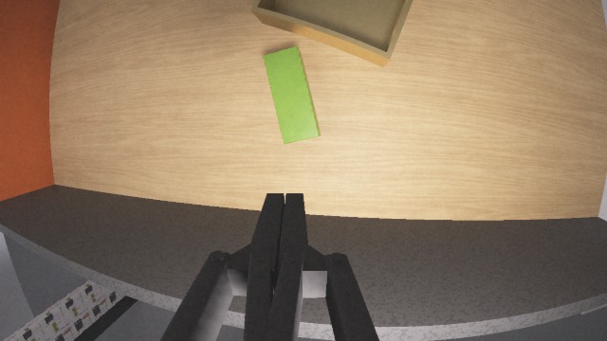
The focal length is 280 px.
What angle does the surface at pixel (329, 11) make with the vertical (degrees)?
Approx. 90°
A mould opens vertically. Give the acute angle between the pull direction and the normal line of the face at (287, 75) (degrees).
Approx. 0°
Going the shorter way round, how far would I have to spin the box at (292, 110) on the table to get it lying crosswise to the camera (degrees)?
Approx. 76°
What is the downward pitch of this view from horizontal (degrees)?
Approx. 77°
